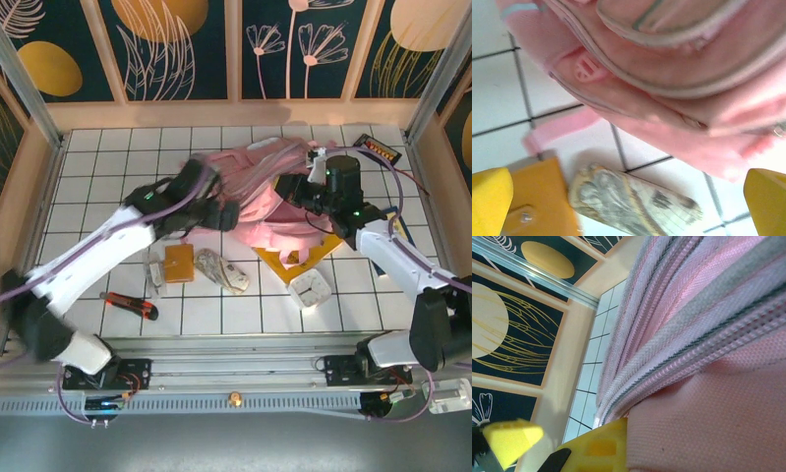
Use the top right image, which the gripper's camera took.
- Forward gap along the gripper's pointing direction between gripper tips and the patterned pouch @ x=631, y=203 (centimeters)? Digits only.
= 10.9
